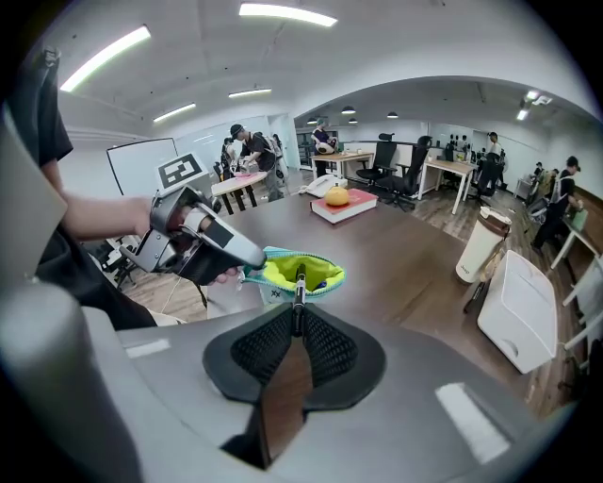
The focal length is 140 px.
how much deeper in the frame is the spot at (429, 279) than the spot at (299, 293)
(Unit: millimetres)
160
Depth of the spot at (315, 231) from the viewer? (Unit: millimetres)
532
How far is the spot at (383, 128) from me, looking through this camera? (Unit: millimetres)
3715
If I drew a straight line from the spot at (315, 231) to the spot at (350, 219), how long would it be? (Unit: millimetres)
166
Compute the depth of the spot at (350, 219) in camera coordinates. (Unit: millimetres)
567
How much is the distance from the spot at (299, 293) to the spot at (429, 279)? (Unit: millimetres)
370
Taking depth into account, what's the distance between the spot at (335, 253) and the spot at (395, 176)? (Unit: millimetres)
2297
